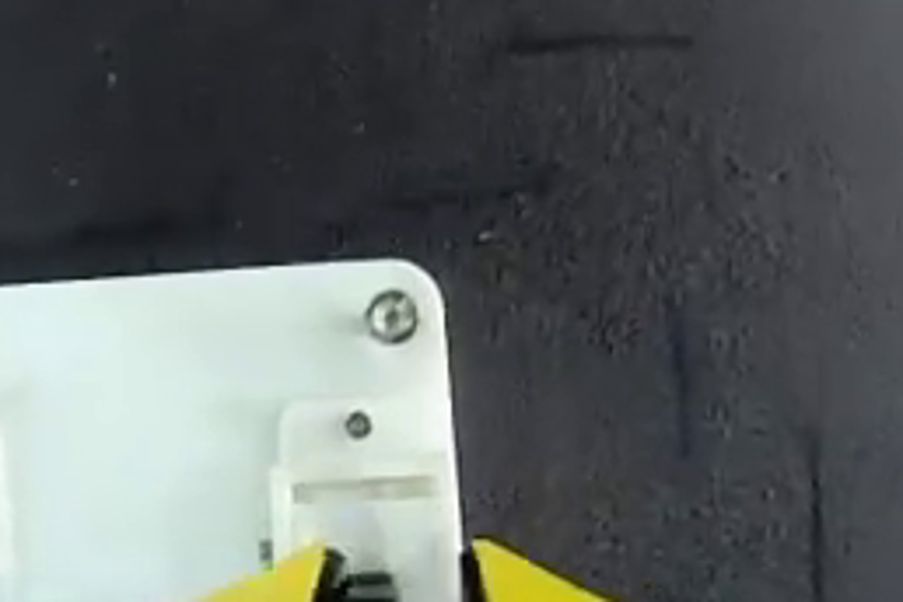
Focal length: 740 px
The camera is 14.1 centimeters above the tabletop.
